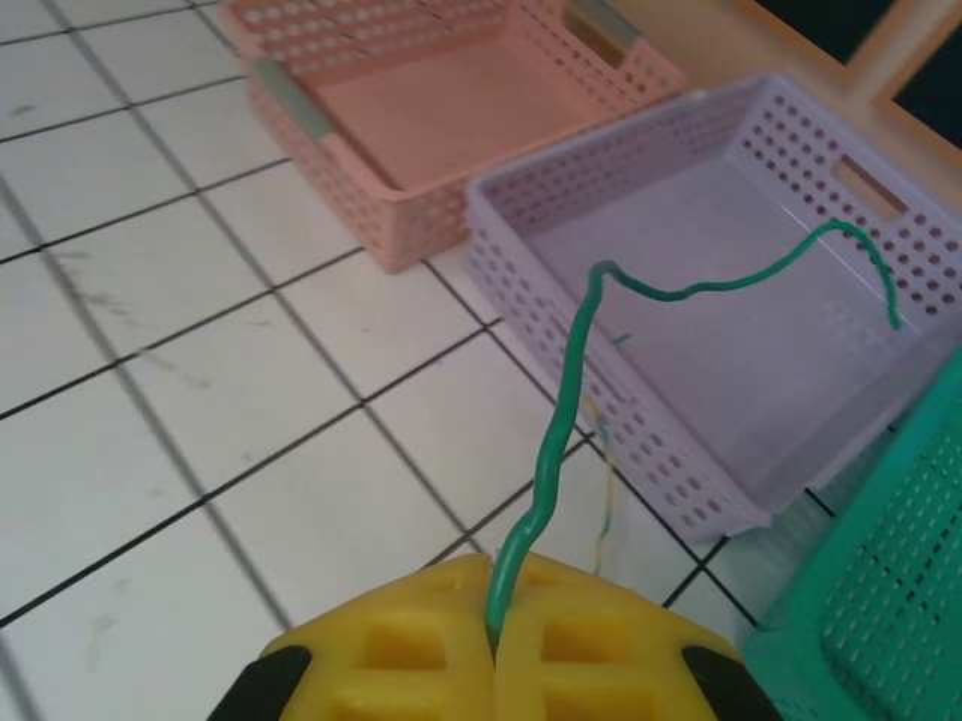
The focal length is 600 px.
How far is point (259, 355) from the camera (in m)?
0.358
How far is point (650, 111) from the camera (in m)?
0.432
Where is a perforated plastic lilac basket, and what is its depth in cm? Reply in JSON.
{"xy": [737, 398], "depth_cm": 41.2}
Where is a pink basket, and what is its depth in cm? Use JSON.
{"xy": [393, 98], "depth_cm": 49.8}
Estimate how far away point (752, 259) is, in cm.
48.9
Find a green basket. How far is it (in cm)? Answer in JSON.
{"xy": [860, 639], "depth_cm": 34.3}
